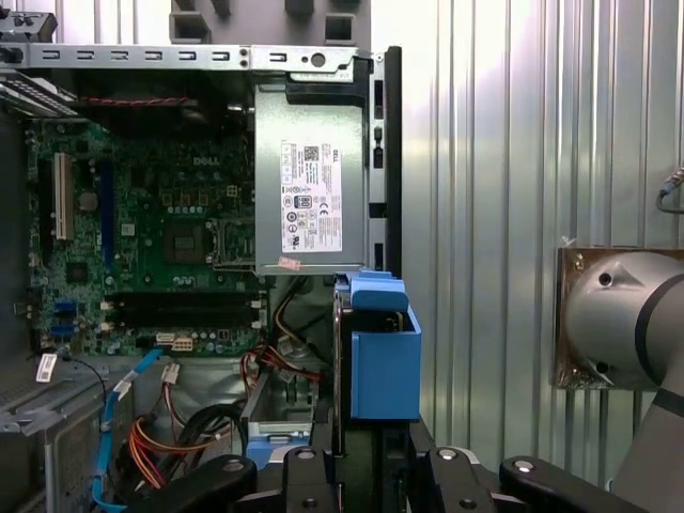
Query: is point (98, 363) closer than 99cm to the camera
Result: yes
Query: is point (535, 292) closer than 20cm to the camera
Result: no
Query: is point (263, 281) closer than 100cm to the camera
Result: yes
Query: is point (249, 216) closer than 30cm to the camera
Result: no
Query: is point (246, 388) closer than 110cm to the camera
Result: yes
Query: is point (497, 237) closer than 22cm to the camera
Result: no
